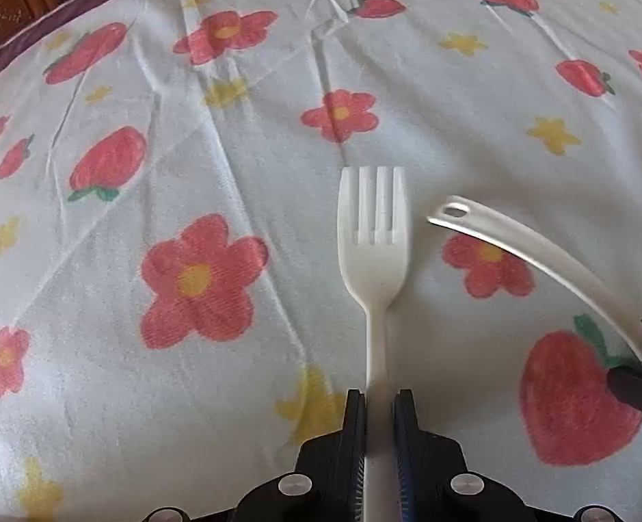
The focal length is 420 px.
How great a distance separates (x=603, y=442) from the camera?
0.106 m

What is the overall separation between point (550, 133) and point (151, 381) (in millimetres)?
199

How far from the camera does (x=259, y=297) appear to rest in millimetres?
149

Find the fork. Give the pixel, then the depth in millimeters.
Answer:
(375, 244), 149 millimeters

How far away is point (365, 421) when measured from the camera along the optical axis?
109 millimetres

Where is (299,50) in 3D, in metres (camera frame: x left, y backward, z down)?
(0.016, -0.219, -0.119)

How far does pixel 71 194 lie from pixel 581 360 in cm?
24.4

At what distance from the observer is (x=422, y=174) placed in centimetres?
16.5

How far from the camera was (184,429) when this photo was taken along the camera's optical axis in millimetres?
130

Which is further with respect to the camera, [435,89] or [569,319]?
[435,89]

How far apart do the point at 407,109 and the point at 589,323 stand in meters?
0.123

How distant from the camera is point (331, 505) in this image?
0.074 meters

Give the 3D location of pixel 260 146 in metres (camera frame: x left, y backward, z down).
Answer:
(0.028, -0.184, -0.051)

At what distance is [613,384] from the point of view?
0.109m

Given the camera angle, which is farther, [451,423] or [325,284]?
[325,284]

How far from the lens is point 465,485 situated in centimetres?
7.2

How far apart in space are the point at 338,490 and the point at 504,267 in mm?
101

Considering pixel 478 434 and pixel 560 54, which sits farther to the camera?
pixel 560 54
